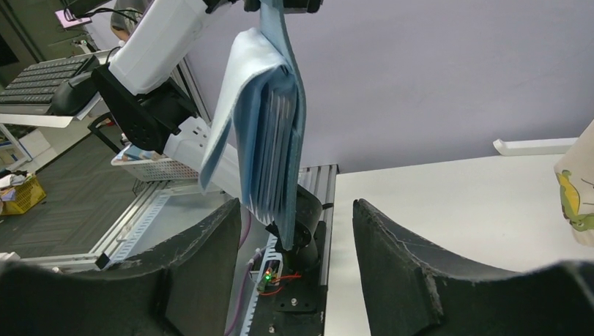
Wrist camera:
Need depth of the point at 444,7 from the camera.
58.2 cm
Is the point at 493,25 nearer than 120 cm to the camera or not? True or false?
True
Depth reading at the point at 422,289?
6.5 cm
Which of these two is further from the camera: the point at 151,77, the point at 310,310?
The point at 310,310
